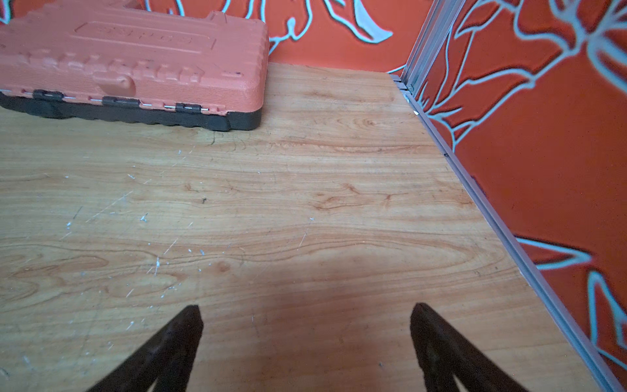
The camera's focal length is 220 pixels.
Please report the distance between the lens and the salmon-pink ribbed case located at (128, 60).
8.3 inches.
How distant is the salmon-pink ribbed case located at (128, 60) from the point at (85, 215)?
5.5 inches.
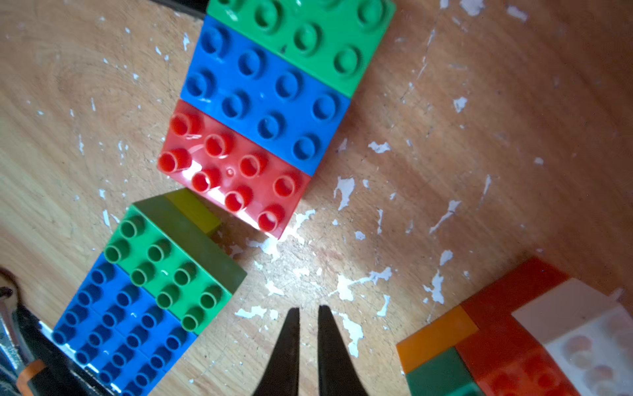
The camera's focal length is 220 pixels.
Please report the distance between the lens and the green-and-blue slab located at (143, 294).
4.5 inches.
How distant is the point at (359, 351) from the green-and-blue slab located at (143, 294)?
5.3 inches.
